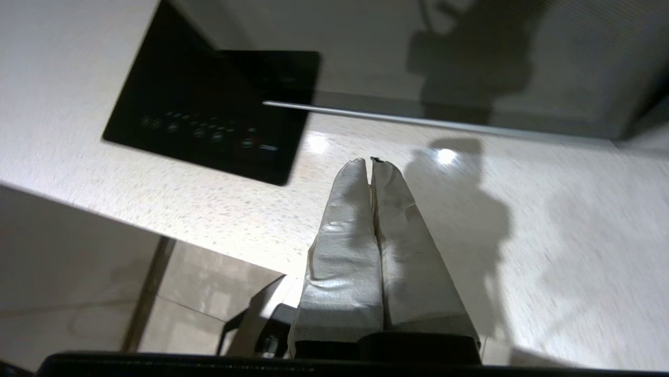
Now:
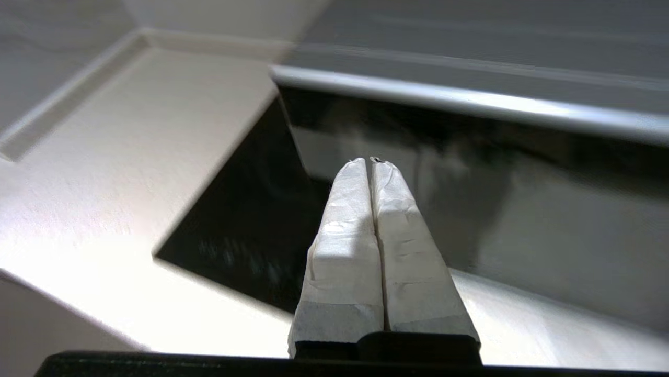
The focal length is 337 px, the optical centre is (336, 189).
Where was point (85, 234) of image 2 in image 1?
[34, 129]
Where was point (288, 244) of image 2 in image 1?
[225, 102]
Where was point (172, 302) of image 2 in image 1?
[130, 176]
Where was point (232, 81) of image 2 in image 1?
out of view
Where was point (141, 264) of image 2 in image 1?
[94, 148]
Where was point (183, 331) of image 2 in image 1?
[145, 200]
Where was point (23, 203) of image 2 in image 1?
out of view
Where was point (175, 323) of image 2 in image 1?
[137, 194]
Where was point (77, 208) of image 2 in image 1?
[18, 104]
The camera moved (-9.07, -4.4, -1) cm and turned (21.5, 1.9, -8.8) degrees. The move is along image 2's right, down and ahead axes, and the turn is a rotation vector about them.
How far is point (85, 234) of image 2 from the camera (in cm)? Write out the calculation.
In image 1: (34, 129)
Lens distortion: small
Corrected for the turn = (34, 129) rotated by (-21.5, -1.9, 8.8) degrees = (23, 209)
Disparity in x = 23 - 85 = -62 px
Pixels from centre = 23 - 336 = -313 px
Depth = (focal length * move right - pixels from centre * move ahead) / disparity = (337 * (-9.07) - (-313) * (-1)) / (-62) = (-3056.59 - 313) / (-62) = -3369.59 / (-62) = 54.3 cm
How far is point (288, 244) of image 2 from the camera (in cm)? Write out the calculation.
In image 1: (225, 102)
Lens distortion: small
Corrected for the turn = (225, 102) rotated by (-21.5, -1.9, 8.8) degrees = (221, 213)
Disparity in x = 221 - 288 = -67 px
Pixels from centre = 221 - 336 = -115 px
Depth = (focal length * move right - pixels from centre * move ahead) / disparity = (337 * (-9.07) - (-115) * (-1)) / (-67) = (-3056.59 - 115) / (-67) = -3171.59 / (-67) = 47.3 cm
